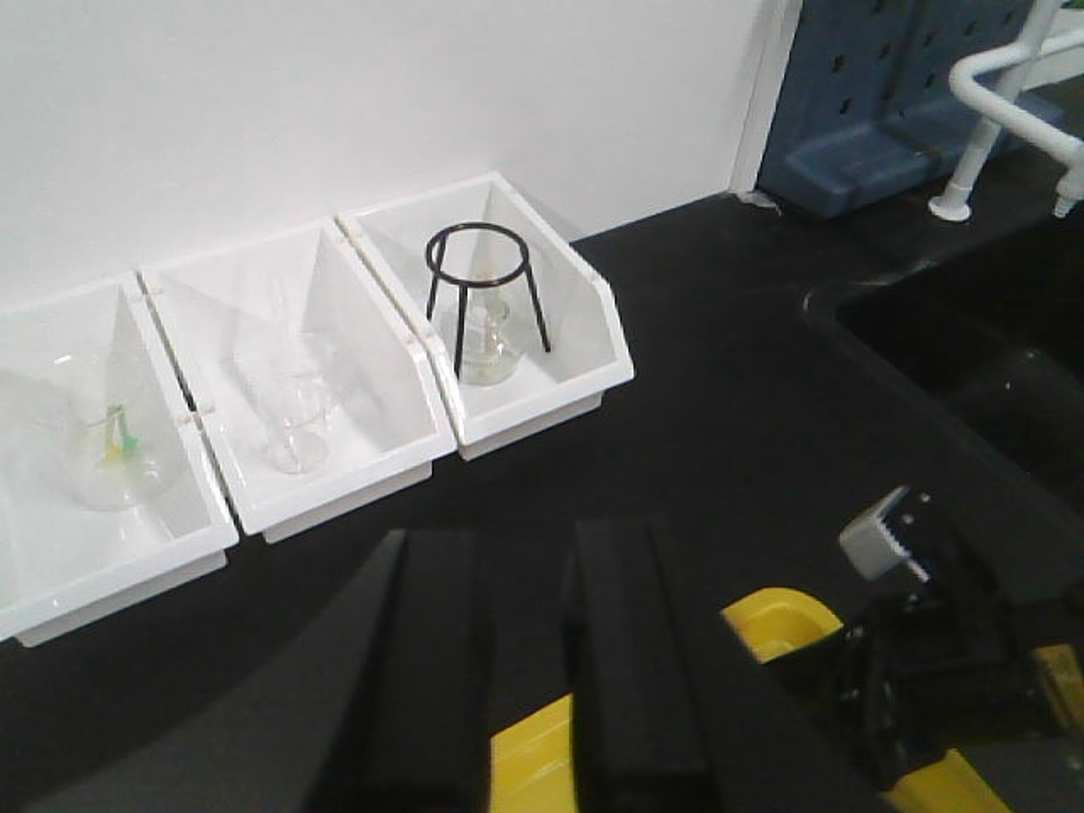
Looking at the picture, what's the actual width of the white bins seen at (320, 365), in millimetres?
150 mm

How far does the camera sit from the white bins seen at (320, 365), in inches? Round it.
28 in

